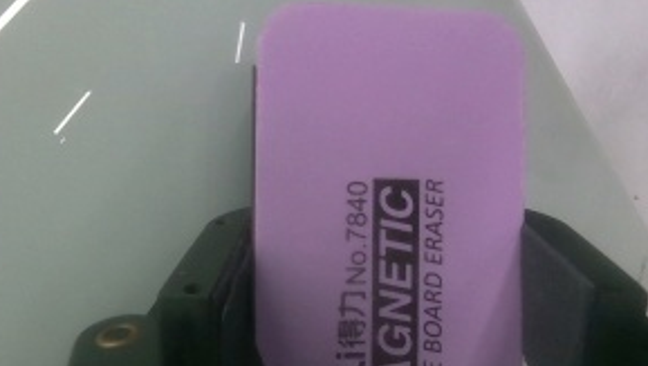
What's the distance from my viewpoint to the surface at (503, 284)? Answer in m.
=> 0.084 m.
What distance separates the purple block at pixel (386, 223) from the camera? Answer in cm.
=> 8.4 cm.
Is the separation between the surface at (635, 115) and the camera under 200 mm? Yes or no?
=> No.
